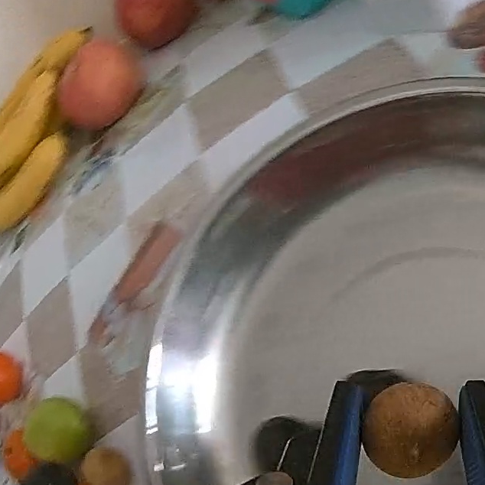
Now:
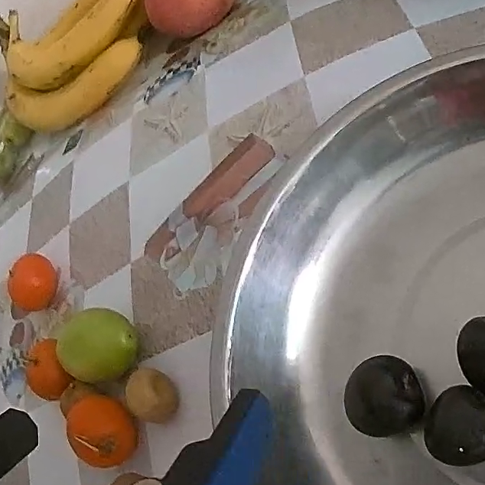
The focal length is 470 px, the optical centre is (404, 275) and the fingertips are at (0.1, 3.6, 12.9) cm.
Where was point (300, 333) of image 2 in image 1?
[211, 404]
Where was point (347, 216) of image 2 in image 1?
[241, 288]
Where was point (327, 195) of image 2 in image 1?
[220, 272]
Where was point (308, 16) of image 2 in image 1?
[201, 93]
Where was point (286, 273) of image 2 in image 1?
[192, 351]
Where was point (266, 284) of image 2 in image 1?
[176, 363]
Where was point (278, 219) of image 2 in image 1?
[177, 302]
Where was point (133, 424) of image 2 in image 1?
out of view
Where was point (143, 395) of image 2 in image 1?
[96, 473]
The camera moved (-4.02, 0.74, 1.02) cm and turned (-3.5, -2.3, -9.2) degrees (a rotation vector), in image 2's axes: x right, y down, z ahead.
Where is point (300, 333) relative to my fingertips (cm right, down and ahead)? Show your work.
In image 1: (211, 404)
Lens distortion: too large to triangulate
Depth by eye ≈ 18.6 cm
Right of the camera = (x - centre x) * depth / focal length = (300 - 404) * 18.6 / 470 = -4.1 cm
Down from the camera = (y - centre y) * depth / focal length = (333 - 275) * 18.6 / 470 = 2.3 cm
Offset = (right, down, depth) - fingertips = (-4.1, 2.3, 18.6) - (0.1, 3.6, 12.9) = (-4.2, -1.3, 5.7) cm
Would closing now pinch that exact spot? no
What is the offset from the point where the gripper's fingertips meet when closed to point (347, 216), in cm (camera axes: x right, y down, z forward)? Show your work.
In image 1: (241, 288)
Lens distortion: too large to triangulate
Depth by eye ≈ 19.6 cm
Right of the camera = (x - centre x) * depth / focal length = (347 - 404) * 19.6 / 470 = -2.4 cm
Down from the camera = (y - centre y) * depth / focal length = (216 - 275) * 19.6 / 470 = -2.5 cm
Offset = (right, down, depth) - fingertips = (-2.4, -2.5, 19.6) - (0.1, 3.6, 12.9) = (-2.5, -6.1, 6.7) cm
Would closing now pinch that exact spot? no
